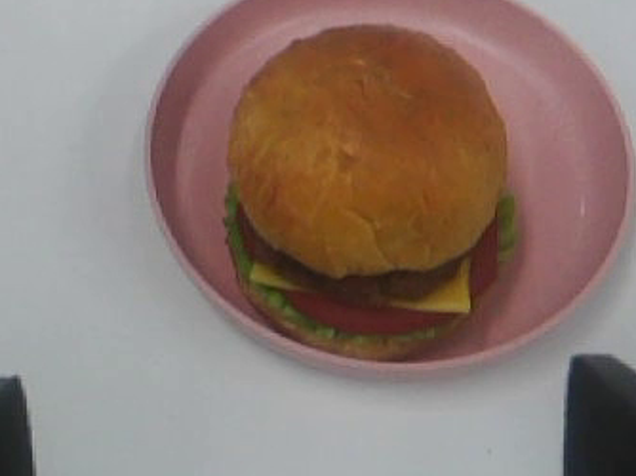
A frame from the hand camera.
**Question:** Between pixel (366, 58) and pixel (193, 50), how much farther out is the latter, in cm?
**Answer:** 9.4

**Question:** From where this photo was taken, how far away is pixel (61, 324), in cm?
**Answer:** 38.3

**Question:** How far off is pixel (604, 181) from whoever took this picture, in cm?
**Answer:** 41.0

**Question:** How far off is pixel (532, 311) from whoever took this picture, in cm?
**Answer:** 38.3

